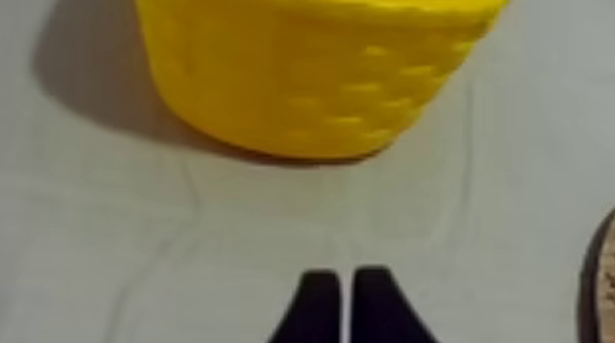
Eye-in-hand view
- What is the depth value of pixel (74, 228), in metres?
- That's 0.349 metres.
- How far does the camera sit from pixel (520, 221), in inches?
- 16.6 inches.
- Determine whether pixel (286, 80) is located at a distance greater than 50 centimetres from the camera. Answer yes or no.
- No
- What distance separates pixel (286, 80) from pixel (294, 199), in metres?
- Around 0.068 metres.
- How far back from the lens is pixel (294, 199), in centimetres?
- Estimated at 39.7 centimetres.
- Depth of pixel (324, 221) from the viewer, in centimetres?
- It's roughly 39.2 centimetres from the lens.
